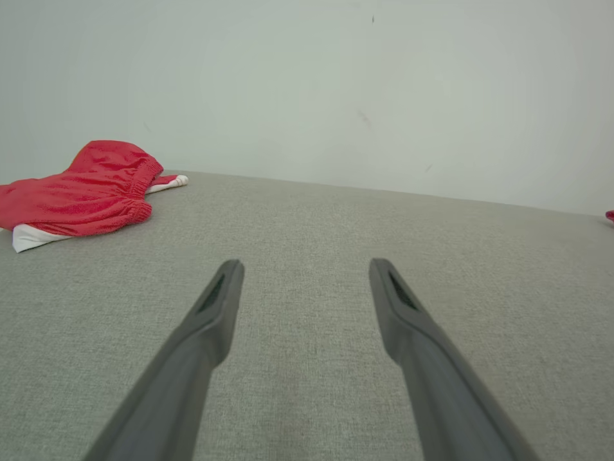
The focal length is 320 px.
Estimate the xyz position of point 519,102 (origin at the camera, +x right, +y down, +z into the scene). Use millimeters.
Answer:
(420, -253, 631)

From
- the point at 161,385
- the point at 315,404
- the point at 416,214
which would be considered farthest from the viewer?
the point at 416,214

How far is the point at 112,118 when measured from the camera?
0.612m

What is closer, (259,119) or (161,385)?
(161,385)

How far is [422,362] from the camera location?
0.069 metres

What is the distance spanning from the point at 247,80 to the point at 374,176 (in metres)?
0.317

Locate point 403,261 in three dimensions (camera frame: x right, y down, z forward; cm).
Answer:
(9.3, 3.1, 30.7)

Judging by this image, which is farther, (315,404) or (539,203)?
(539,203)

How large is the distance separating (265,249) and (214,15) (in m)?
0.473

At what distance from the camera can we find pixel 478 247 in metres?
0.352

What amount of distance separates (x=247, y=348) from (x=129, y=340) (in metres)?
0.081

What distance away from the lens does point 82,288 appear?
24.0cm

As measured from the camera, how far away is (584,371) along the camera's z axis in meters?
0.227

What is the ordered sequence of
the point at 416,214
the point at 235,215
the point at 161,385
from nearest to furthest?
the point at 161,385 → the point at 235,215 → the point at 416,214

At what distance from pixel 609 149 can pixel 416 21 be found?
1.702 ft

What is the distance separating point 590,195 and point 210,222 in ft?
2.840

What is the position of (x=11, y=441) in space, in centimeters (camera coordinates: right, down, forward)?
(-15.7, 11.2, 14.9)

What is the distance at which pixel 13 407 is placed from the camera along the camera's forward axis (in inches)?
6.41

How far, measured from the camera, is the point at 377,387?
19.9 cm

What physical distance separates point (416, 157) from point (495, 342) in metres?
0.505

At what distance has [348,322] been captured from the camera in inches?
9.32

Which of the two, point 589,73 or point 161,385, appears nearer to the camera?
point 161,385

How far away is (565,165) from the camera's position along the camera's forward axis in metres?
0.696
